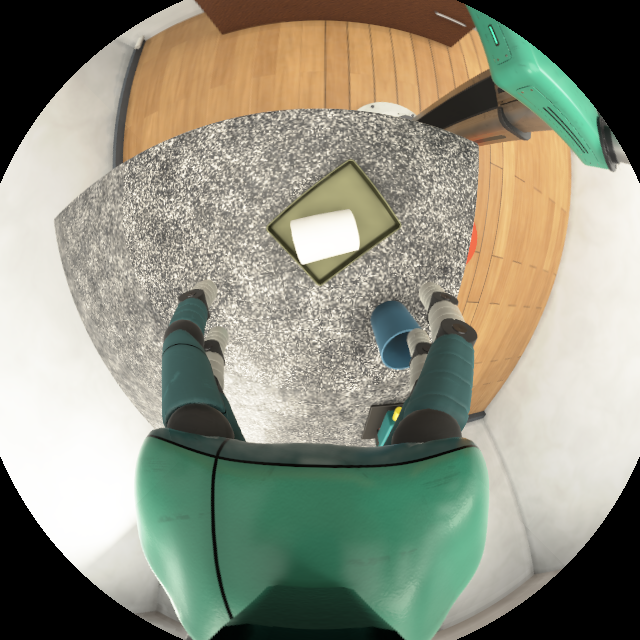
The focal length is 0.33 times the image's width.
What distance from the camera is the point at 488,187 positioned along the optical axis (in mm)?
819

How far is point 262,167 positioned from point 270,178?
0.03m

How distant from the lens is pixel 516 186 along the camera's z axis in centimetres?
76.4

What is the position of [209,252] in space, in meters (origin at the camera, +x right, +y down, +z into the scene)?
(-0.212, -0.129, 0.350)

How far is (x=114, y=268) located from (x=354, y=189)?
1.972ft

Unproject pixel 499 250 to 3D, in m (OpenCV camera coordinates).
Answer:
(1.257, -0.487, 1.030)

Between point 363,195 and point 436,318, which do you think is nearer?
point 436,318

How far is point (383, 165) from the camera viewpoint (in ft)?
0.89

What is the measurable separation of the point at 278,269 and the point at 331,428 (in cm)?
56.2

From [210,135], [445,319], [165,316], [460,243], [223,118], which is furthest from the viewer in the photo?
[223,118]

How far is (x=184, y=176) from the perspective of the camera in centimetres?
26.6

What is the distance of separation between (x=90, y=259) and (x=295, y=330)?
65.5cm

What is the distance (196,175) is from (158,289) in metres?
0.27

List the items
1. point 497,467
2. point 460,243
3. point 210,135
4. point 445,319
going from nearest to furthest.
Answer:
point 445,319 → point 210,135 → point 460,243 → point 497,467

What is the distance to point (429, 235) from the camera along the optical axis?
0.33m

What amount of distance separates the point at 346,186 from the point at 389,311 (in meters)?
0.23

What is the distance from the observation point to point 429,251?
13.69 inches

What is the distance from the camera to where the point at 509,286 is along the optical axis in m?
1.17

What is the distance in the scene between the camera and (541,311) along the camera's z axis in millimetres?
1273

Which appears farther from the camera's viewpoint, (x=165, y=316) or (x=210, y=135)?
(x=165, y=316)

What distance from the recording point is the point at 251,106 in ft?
2.12

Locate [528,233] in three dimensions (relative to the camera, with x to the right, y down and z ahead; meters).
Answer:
(1.584, -0.657, 0.924)

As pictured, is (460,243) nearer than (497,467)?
Yes
